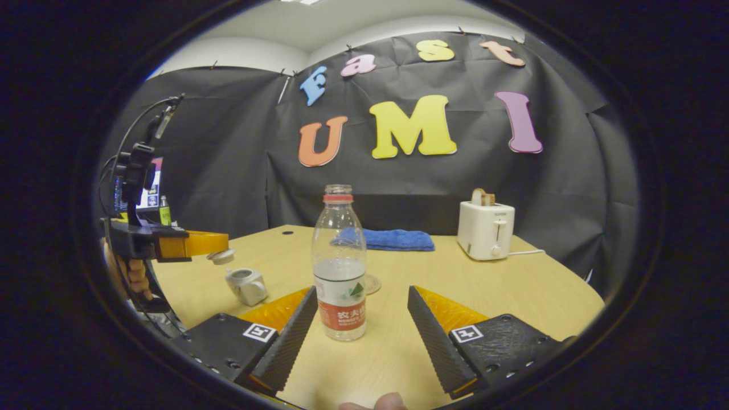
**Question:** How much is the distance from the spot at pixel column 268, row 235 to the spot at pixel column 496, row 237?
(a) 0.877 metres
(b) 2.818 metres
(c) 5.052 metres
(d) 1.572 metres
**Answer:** (a) 0.877 metres

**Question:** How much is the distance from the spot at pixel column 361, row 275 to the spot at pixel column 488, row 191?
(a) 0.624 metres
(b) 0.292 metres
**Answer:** (a) 0.624 metres

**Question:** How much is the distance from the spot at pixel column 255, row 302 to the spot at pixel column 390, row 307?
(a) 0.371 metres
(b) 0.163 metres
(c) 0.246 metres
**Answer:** (c) 0.246 metres

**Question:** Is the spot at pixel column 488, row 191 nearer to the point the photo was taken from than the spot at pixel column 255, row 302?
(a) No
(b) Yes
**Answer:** (a) No

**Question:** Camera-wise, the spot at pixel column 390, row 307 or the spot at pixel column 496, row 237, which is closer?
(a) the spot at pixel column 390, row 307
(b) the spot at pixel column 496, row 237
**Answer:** (a) the spot at pixel column 390, row 307

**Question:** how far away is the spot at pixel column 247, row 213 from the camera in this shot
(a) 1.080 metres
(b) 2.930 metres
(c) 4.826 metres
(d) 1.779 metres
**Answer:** (a) 1.080 metres

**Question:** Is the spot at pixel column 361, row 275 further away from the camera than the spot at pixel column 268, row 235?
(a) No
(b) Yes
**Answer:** (a) No

